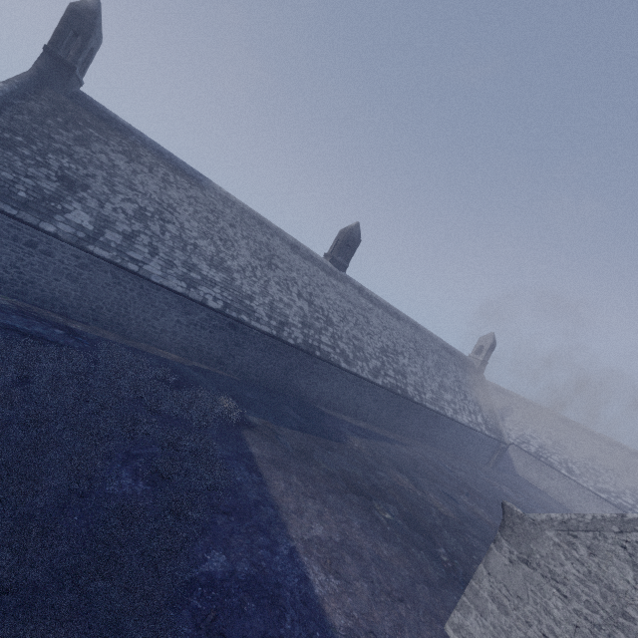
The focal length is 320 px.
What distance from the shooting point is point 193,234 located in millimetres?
16828

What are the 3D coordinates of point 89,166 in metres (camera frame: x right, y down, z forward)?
(-10.41, -6.88, 14.45)

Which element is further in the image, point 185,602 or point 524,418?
point 524,418

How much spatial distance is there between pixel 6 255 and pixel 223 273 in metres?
8.31

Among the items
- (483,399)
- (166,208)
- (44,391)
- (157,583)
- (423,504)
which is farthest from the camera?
(483,399)

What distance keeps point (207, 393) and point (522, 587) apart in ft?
35.3

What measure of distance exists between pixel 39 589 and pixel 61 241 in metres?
12.4

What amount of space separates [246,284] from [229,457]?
33.7 feet

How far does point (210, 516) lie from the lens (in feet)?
21.6

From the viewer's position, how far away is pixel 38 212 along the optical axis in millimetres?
12055

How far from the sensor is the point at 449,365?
31.8 m

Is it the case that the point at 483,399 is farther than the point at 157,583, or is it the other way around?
the point at 483,399

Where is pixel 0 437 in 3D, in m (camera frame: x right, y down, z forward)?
(-5.59, 2.07, 5.60)

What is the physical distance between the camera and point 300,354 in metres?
18.7

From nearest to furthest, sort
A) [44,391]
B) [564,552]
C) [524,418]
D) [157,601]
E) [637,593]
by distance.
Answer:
[157,601]
[637,593]
[564,552]
[44,391]
[524,418]

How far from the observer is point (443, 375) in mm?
29750

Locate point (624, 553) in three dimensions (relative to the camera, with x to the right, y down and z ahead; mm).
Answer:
(5694, 4375, 5945)

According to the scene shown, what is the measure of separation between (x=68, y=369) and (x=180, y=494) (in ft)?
17.1

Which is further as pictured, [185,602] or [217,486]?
[217,486]

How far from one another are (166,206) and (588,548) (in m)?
19.6

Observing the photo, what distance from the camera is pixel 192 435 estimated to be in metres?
8.85

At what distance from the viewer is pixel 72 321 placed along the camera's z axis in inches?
506

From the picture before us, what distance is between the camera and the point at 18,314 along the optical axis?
36.4 feet
